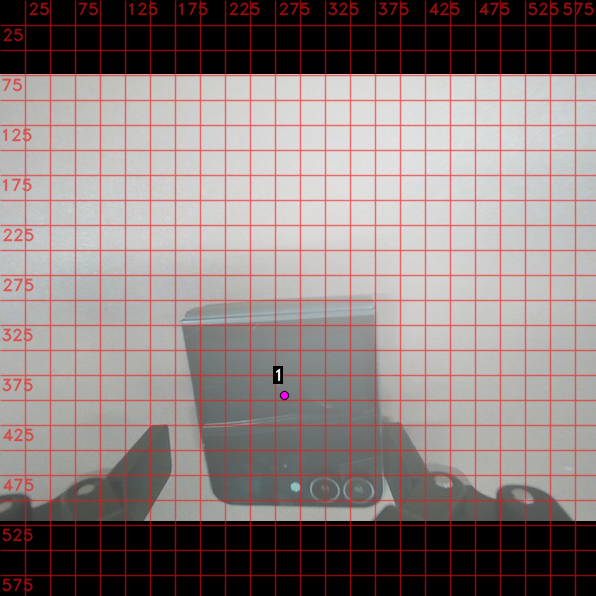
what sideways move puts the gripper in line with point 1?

0.2 inches to the right

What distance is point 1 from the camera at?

5.2 inches

